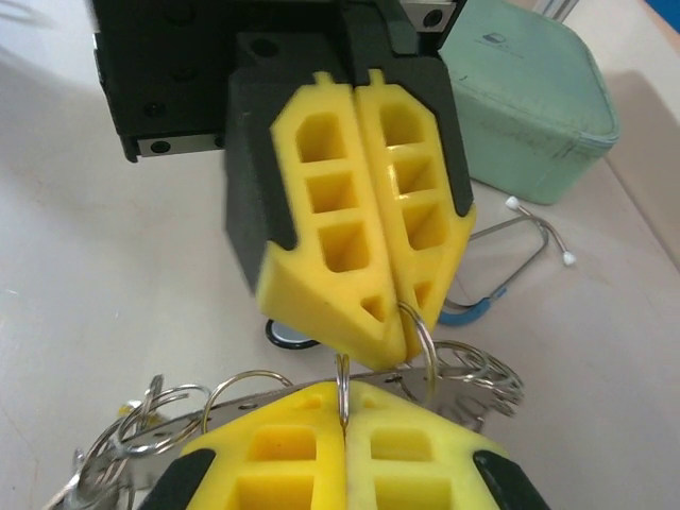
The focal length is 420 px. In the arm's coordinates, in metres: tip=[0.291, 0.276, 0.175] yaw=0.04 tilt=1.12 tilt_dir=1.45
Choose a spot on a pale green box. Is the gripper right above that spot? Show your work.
Pale green box: pixel (539, 121)
Where the gripper would land: (245, 488)
Error right in the image ≈ 0.207 m
Error up in the image ≈ 0.284 m
Image right, in the arm's axes = (cos(yaw), sin(yaw)) = (cos(0.04), sin(0.04)) = (0.999, 0.040)
Image up, in the arm's axes = (-sin(yaw), cos(yaw)) = (-0.040, 0.999)
Move = error right × image right + error up × image up = 0.207 × (0.999, 0.040) + 0.284 × (-0.040, 0.999) = (0.195, 0.292) m
Target = tip + move = (0.291, 0.276) + (0.195, 0.292) = (0.486, 0.568) m
Distance to move = √(0.195² + 0.292²) = 0.351 m
Lined up (within 0.02 m)? 0.351 ≥ 0.02, so no
